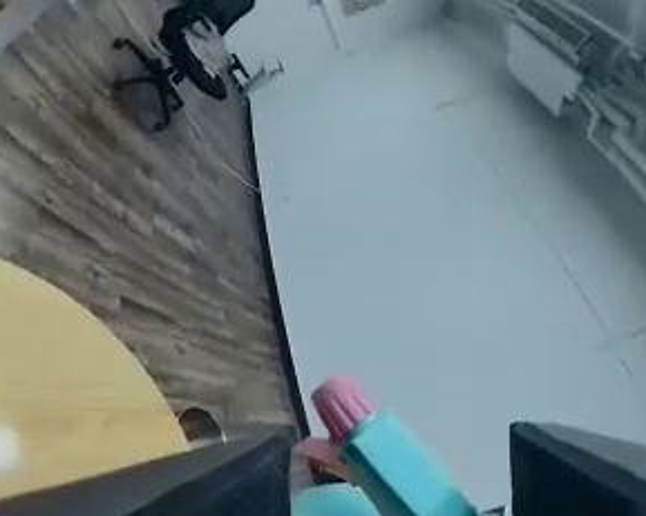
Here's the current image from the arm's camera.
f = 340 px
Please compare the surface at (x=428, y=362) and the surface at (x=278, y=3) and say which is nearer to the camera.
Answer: the surface at (x=428, y=362)
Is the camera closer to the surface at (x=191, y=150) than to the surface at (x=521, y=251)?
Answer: no
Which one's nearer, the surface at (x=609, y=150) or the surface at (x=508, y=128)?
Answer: the surface at (x=609, y=150)
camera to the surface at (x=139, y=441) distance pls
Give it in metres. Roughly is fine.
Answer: 0.5 m
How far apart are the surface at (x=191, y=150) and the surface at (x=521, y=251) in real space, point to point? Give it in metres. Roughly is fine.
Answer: 3.3 m
